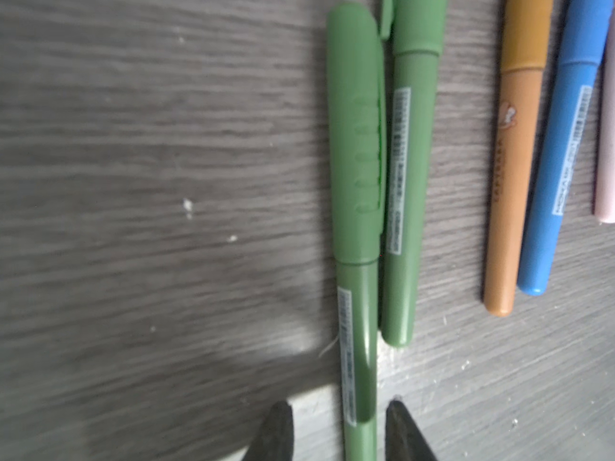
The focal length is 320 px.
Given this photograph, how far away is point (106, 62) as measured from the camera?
0.068 metres

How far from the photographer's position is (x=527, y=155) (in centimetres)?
10.4

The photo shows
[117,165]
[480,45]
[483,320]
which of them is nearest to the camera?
[117,165]

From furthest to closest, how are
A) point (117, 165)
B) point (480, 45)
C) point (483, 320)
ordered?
point (483, 320) > point (480, 45) > point (117, 165)

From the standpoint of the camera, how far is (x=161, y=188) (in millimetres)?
74

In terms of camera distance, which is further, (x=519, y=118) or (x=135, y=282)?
(x=519, y=118)

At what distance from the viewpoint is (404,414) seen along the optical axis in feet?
0.268

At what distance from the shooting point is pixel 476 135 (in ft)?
0.344

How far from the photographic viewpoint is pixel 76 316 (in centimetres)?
7.2

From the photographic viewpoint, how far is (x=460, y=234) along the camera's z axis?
4.31 inches

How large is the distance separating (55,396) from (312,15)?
0.330 ft

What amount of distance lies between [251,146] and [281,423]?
0.219 feet

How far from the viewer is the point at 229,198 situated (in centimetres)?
8.0

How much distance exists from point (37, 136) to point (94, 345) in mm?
42

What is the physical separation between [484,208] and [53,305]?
0.127 meters

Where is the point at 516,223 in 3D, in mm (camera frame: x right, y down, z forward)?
(75, -2, 108)

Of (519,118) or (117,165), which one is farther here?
(519,118)

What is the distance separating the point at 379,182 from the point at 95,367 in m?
0.079

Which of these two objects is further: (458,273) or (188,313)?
(458,273)

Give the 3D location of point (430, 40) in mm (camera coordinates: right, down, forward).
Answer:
(32, -46, 82)

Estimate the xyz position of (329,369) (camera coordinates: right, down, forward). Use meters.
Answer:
(0.007, 0.041, 0.098)

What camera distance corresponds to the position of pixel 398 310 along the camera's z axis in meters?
0.093

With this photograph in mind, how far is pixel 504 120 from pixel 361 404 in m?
0.098
